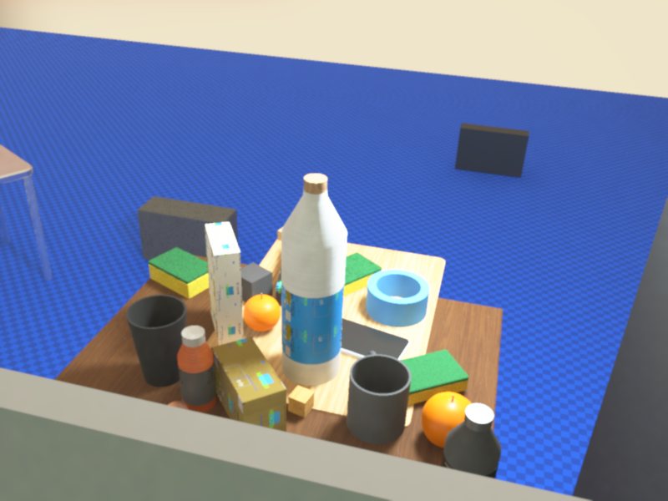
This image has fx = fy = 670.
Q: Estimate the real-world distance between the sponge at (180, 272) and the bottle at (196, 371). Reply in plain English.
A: Best guess: 31.6 cm.
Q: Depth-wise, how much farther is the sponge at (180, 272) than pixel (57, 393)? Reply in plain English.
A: It's 89.3 cm deeper.
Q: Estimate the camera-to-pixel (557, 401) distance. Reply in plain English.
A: The camera is 208.2 cm from pixel (557, 401).
